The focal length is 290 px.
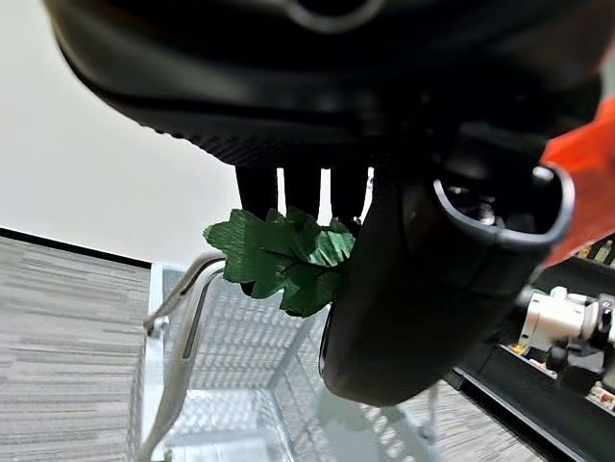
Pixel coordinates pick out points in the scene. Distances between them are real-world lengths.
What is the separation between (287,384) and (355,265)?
0.507 meters

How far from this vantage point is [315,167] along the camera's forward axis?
0.277 ft

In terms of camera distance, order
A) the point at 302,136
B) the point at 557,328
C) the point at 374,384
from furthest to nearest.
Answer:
the point at 557,328 → the point at 374,384 → the point at 302,136

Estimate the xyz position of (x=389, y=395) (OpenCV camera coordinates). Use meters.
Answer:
(0.021, 0.047, 0.090)

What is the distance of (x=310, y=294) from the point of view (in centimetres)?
10.8

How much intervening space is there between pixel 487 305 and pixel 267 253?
2.83 inches

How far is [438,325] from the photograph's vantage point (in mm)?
67

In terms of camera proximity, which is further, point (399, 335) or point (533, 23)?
point (399, 335)

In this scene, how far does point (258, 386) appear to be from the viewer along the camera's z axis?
20.93 inches

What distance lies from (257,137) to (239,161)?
19 mm

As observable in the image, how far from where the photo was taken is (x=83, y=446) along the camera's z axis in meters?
0.703

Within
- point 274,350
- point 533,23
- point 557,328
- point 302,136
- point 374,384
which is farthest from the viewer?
point 274,350

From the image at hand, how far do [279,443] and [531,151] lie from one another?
544 mm

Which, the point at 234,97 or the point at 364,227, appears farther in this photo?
the point at 364,227

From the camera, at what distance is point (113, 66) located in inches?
1.80

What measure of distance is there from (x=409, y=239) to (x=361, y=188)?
5.8 centimetres

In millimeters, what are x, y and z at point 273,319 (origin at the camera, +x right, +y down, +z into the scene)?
(-83, 129, 496)

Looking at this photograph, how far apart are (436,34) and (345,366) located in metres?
0.082

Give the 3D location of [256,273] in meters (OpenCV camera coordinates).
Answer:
(-0.024, 0.011, 0.106)

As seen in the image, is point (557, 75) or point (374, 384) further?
point (374, 384)

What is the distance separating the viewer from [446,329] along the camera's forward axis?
67 mm

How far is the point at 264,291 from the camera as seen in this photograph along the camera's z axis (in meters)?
0.108

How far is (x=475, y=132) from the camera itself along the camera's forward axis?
55 millimetres
